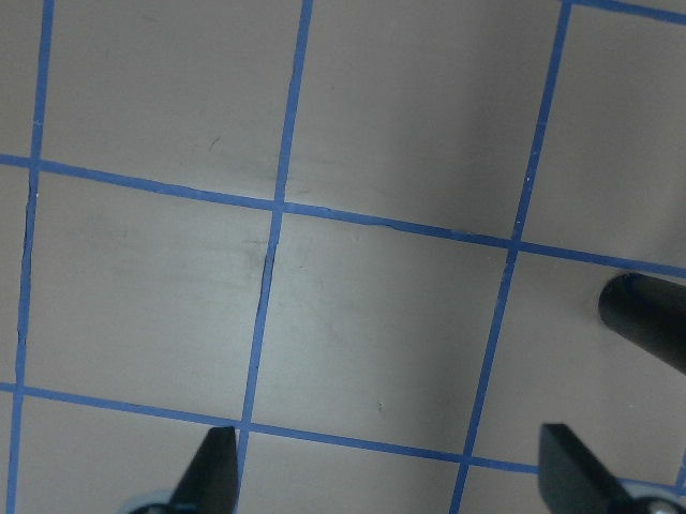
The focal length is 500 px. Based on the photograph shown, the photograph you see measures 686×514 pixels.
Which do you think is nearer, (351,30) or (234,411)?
(351,30)

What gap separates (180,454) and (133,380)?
3.77 inches

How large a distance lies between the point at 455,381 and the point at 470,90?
0.974 ft

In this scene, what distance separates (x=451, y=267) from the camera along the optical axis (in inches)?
19.88

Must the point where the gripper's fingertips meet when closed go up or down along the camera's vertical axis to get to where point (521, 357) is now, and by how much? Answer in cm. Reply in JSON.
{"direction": "down", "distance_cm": 4.8}

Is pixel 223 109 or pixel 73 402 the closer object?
pixel 223 109

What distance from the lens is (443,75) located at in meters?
0.476

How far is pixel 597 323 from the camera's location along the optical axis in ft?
1.693

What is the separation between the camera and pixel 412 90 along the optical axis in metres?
0.477

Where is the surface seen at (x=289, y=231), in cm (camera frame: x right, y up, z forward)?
(-5.8, 2.4, 49.8)

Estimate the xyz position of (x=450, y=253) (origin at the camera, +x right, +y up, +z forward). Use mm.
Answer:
(104, 3, 503)

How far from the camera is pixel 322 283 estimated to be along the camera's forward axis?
50.6cm

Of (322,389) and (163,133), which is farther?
(322,389)

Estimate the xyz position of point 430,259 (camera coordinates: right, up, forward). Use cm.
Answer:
(8.4, -0.4, 50.4)

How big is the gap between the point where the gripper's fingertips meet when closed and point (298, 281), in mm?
353

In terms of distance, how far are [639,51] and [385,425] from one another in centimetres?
45.2

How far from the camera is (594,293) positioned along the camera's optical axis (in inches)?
20.12

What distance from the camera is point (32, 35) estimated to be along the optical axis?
0.467 metres

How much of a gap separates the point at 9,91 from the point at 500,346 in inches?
21.62

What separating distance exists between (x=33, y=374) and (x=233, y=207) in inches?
10.95

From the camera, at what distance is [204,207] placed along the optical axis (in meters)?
0.493

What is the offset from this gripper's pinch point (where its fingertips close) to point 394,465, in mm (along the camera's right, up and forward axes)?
(40, -169, 378)

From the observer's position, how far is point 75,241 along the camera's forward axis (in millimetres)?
498

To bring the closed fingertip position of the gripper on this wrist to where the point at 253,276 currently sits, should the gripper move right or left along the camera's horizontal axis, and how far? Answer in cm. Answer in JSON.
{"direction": "left", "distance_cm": 10.8}

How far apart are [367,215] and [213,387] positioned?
0.242 meters
